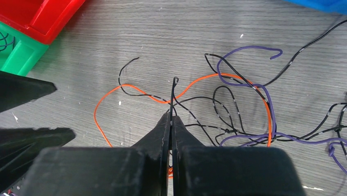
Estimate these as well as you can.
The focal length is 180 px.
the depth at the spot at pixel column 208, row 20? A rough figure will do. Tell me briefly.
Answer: 18 cm.
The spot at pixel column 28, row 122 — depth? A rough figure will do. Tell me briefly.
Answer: Somewhere near 35 cm.
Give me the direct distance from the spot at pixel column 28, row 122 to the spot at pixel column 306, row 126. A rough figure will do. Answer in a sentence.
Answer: It's about 45 cm.
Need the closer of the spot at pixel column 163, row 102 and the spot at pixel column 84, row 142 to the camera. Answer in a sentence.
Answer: The spot at pixel column 163, row 102 is nearer the lens.
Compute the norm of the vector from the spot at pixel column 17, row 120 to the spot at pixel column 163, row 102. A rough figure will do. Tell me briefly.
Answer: Around 34 cm.
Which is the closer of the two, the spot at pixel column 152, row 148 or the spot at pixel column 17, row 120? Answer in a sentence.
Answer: The spot at pixel column 152, row 148 is the nearer one.
